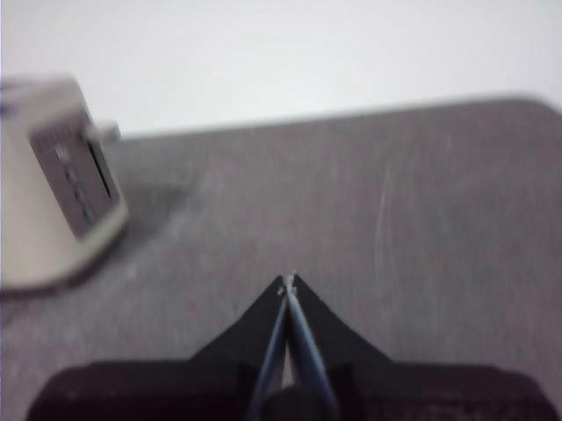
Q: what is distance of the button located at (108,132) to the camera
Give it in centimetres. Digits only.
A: 37.0
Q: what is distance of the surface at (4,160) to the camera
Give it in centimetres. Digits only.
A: 30.5
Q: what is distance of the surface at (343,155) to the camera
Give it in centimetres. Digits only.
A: 57.0
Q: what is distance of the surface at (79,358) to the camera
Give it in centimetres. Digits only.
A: 29.9
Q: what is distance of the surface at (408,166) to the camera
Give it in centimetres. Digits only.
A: 50.6
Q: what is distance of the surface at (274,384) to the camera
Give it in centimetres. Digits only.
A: 10.0
